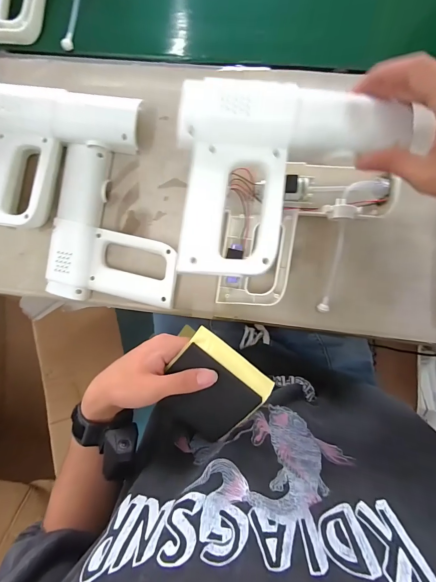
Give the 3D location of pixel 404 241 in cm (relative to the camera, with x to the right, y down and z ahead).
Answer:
(24.4, -6.7, 42.3)

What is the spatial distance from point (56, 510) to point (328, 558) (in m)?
0.30

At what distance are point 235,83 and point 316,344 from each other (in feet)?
1.42

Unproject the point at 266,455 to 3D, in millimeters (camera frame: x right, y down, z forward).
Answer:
(47, 167, 326)

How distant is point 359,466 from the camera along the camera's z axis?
320 millimetres

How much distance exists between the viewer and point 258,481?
29.1 cm

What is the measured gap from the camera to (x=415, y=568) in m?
0.21

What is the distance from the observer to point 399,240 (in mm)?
424

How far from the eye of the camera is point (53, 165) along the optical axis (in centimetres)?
37.7

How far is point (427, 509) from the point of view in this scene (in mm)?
254

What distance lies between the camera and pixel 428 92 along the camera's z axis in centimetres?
23.4

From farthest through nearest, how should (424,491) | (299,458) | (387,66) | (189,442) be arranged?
(189,442), (299,458), (424,491), (387,66)

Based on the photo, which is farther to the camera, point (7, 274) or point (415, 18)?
point (415, 18)

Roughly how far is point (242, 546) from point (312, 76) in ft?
1.71

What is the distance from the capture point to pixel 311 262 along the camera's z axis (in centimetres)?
42.8

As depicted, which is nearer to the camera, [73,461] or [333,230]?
[73,461]

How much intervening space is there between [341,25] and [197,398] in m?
1.16

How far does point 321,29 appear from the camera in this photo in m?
0.98

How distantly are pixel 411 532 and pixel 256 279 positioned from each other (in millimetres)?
278

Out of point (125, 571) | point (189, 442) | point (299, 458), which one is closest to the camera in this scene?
point (125, 571)

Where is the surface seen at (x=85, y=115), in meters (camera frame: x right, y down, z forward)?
(-0.167, -0.221, 0.362)

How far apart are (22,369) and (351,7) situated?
1.70 meters

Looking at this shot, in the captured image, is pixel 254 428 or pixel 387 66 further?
pixel 254 428
